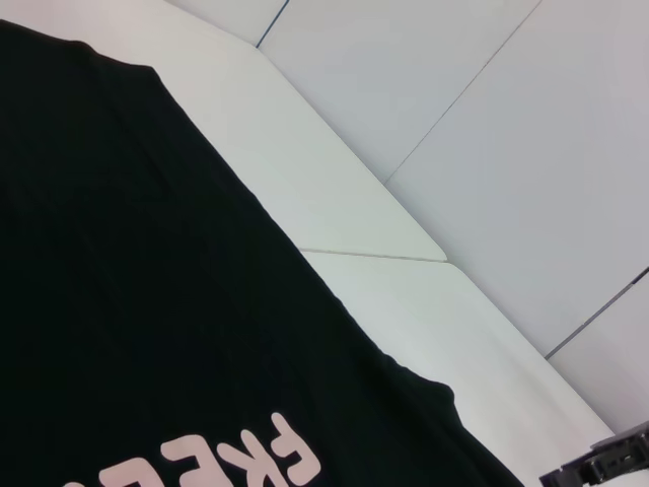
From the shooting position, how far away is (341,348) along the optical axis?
0.526 meters

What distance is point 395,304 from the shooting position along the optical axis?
682 millimetres

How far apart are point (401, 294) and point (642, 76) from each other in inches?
17.46

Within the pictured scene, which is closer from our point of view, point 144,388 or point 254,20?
point 144,388

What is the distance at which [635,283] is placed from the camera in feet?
2.705

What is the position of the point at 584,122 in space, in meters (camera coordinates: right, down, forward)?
(0.368, -0.173, 0.859)

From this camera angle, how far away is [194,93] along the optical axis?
77.1 cm

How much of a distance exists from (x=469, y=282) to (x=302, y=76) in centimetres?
48.9

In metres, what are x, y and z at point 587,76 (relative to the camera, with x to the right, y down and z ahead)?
(0.371, -0.235, 0.858)

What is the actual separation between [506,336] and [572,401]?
0.115 meters

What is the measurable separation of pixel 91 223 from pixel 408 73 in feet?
2.332

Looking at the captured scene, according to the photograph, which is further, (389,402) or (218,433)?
(389,402)

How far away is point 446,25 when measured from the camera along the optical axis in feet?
3.211

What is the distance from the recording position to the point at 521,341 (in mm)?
876

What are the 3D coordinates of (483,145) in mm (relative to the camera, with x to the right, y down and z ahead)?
(252, -155, 943)

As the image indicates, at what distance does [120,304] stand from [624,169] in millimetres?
705

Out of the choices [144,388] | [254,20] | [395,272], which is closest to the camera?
[144,388]

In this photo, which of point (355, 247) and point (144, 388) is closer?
point (144, 388)

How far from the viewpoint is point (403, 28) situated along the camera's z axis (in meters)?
1.021

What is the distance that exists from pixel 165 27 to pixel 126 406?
70.8 centimetres

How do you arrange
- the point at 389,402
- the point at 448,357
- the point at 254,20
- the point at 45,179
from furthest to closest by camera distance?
the point at 254,20, the point at 448,357, the point at 389,402, the point at 45,179

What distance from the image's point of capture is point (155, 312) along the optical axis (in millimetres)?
404

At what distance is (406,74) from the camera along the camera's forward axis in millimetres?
1018
